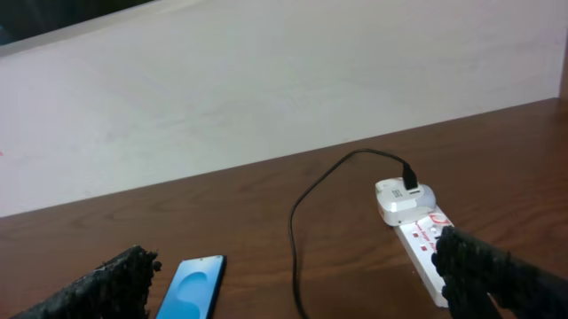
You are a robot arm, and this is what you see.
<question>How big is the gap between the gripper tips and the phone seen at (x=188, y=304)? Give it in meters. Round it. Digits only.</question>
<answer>0.32</answer>
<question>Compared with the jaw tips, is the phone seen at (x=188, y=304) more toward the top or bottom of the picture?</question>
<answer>bottom</answer>
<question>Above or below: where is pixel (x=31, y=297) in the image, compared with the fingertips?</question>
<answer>below</answer>
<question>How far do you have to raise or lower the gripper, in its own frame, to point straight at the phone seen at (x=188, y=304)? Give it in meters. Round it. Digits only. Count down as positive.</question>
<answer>0.24</answer>
